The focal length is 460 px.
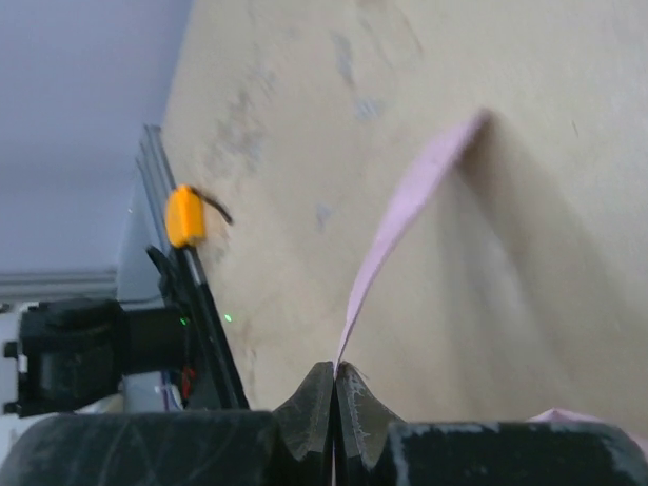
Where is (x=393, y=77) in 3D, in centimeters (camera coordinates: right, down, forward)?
(3.6, -8.6, 23.7)

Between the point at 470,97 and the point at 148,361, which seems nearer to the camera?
the point at 470,97

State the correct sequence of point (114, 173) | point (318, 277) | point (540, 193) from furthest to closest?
1. point (114, 173)
2. point (318, 277)
3. point (540, 193)

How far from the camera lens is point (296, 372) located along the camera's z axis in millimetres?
314

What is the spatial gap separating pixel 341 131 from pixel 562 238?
15.0 cm

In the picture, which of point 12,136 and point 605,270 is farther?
point 12,136

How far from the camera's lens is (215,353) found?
42.6cm

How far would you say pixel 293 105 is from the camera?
320 mm

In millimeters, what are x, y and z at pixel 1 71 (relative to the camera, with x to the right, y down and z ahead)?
(-339, -180, 493)

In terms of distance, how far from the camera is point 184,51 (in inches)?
20.29

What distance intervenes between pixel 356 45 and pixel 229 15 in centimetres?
20.5

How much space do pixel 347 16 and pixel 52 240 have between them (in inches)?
23.47

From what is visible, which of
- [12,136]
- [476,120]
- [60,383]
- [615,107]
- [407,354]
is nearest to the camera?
[615,107]

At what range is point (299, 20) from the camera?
0.314 m

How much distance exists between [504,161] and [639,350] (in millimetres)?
84

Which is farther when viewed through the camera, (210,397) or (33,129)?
(33,129)

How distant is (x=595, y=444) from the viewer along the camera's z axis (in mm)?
31

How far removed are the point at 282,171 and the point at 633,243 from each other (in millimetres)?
235

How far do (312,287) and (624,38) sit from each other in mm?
210

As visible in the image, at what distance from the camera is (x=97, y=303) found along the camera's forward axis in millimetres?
406

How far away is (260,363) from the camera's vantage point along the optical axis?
1.180ft

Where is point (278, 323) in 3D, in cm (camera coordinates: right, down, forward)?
(-3.3, 5.9, 33.6)

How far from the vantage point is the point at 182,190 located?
467 mm
